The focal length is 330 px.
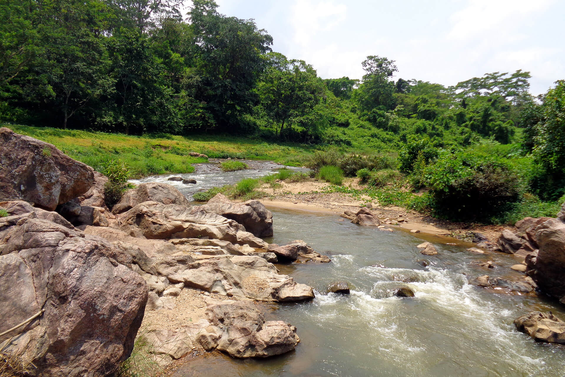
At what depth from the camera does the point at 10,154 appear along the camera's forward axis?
650cm

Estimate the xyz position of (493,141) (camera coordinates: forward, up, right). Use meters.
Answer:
(24.55, 3.47, 15.65)

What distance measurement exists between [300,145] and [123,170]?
128ft

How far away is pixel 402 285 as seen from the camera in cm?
814

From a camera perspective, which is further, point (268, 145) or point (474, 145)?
point (268, 145)

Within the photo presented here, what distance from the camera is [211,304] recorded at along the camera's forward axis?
6105 mm

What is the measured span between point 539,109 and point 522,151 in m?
4.13

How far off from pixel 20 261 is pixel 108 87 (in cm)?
3563

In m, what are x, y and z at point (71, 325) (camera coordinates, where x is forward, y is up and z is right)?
(3.30, -1.36, -2.11)

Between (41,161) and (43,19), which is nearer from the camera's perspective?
(41,161)

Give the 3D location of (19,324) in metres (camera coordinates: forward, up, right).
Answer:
(3.17, -1.30, -2.52)

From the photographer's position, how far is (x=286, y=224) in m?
13.6

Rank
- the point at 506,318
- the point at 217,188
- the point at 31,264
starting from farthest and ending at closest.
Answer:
the point at 217,188 > the point at 506,318 > the point at 31,264

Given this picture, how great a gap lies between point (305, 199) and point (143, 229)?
10.4 meters

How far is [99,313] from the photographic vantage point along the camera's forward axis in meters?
3.47

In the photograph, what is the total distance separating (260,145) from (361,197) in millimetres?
28742

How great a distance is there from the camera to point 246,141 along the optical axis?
46.2 meters

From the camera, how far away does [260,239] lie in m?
10.8

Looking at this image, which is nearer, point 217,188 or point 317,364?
point 317,364

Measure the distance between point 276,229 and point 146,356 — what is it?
8.51 metres

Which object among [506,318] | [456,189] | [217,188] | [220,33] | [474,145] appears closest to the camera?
[506,318]

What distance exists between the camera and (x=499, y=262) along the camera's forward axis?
33.0 ft

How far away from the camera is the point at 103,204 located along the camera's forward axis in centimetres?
1011
